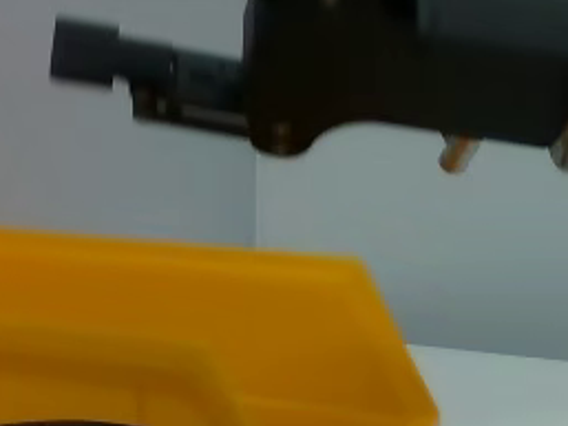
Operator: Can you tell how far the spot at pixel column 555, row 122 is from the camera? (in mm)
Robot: It's about 369 millimeters away.
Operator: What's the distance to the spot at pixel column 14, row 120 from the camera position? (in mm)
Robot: 659 millimeters, roughly.
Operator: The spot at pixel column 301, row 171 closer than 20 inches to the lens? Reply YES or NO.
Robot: NO
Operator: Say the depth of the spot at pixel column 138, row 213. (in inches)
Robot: 30.9 inches, roughly.
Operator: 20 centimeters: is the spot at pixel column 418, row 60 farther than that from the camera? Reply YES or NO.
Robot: YES
